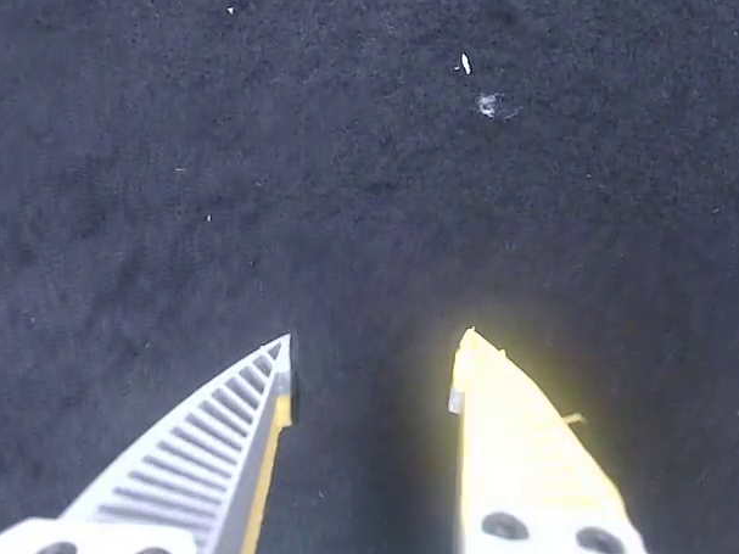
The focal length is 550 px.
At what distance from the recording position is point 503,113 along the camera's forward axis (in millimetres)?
188

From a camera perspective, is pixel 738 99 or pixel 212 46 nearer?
pixel 212 46

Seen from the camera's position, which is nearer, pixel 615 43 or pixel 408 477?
pixel 408 477

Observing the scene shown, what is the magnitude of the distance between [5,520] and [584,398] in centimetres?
18.0

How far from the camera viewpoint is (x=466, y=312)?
180 mm

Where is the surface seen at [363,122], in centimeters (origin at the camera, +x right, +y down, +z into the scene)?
(-0.2, -5.1, 18.1)

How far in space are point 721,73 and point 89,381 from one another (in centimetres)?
23.8

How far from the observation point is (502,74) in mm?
190

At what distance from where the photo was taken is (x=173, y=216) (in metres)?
0.170

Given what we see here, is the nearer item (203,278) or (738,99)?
(203,278)

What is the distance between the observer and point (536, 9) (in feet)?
0.640

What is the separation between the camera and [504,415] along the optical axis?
107 mm

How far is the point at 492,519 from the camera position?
0.266ft

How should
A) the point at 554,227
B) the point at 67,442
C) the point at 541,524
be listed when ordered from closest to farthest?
the point at 541,524 → the point at 67,442 → the point at 554,227

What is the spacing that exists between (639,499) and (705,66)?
0.502 feet

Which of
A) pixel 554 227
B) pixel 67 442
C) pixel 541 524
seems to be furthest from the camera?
pixel 554 227

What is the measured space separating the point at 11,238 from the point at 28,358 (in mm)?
36

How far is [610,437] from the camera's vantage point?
0.603 ft

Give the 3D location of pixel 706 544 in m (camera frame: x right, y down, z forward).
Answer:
(0.111, 0.088, 0.185)

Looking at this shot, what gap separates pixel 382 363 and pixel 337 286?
0.092 feet

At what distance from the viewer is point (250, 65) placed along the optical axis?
0.177m

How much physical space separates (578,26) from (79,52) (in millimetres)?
166

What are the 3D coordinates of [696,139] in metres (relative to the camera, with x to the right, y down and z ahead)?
(0.115, -0.048, 0.199)
